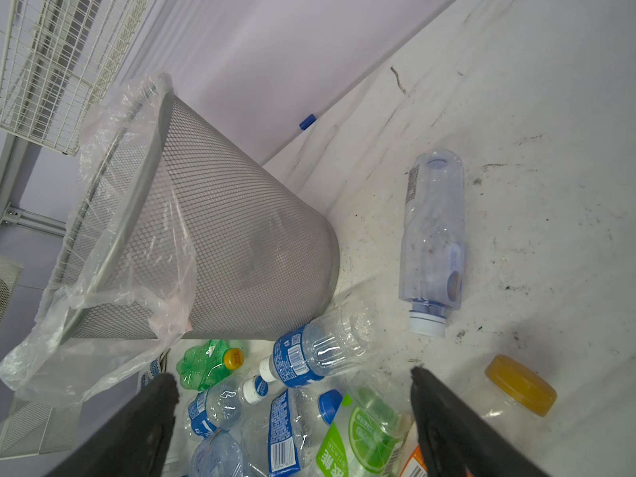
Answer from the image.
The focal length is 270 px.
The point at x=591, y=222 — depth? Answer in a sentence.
It's roughly 26 centimetres from the lens.
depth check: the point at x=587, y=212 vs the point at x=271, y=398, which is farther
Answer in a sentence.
The point at x=271, y=398 is the farther one.
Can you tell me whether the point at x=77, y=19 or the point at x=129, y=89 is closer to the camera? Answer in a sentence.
That would be the point at x=129, y=89.
